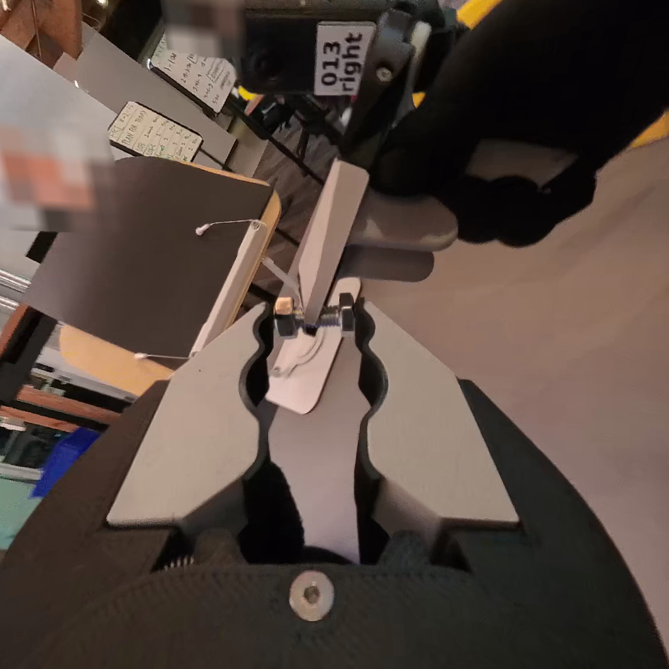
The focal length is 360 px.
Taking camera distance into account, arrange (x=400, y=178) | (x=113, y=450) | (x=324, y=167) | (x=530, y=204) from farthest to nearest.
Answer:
1. (x=324, y=167)
2. (x=530, y=204)
3. (x=400, y=178)
4. (x=113, y=450)

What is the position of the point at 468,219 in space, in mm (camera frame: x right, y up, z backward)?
(65, 56, -184)

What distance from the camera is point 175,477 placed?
0.067 m

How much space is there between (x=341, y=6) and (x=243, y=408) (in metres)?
0.211

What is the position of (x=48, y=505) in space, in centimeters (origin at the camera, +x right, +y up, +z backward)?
(-5.1, -3.0, -6.1)

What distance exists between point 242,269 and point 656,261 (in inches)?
15.97

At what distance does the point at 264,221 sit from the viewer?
0.505m

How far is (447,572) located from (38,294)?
27.40 inches

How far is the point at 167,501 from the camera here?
0.063 meters

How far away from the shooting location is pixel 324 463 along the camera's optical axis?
45.2 cm

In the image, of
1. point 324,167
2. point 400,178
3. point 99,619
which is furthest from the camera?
point 324,167

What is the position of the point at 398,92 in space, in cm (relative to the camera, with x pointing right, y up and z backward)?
(2.5, 9.7, -15.1)

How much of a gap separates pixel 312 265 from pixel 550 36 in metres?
0.126

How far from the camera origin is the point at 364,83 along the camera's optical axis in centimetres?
14.5

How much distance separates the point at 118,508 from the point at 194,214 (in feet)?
1.728

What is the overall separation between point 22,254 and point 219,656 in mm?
4813

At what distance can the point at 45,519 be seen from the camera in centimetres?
5.9

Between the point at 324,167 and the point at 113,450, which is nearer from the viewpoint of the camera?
the point at 113,450

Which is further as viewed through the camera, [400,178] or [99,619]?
[400,178]

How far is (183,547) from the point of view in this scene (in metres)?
0.061

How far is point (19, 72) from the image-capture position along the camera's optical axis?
3.574 m

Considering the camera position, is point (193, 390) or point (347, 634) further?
point (193, 390)

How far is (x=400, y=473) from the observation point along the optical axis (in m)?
0.070
